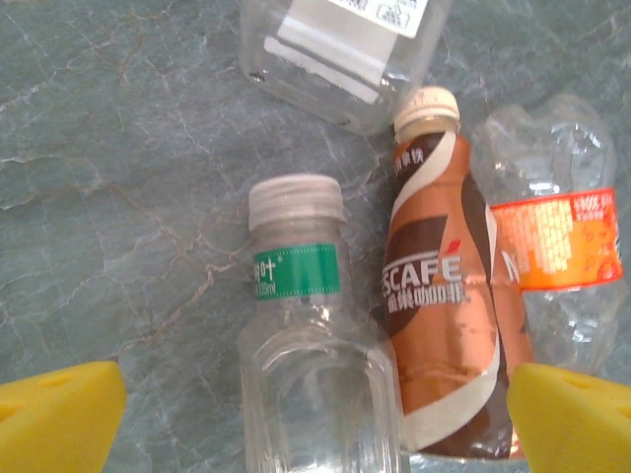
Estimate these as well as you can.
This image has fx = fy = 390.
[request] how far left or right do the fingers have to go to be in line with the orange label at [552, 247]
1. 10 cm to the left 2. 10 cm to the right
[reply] 2.
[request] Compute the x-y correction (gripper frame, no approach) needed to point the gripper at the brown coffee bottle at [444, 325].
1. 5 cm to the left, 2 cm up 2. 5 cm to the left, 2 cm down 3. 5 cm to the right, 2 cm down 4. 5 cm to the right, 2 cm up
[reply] 3.
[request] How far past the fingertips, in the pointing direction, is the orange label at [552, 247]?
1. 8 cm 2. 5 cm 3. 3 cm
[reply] 1.
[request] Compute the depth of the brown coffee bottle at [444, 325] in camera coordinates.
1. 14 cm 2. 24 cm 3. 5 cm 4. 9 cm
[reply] 1.
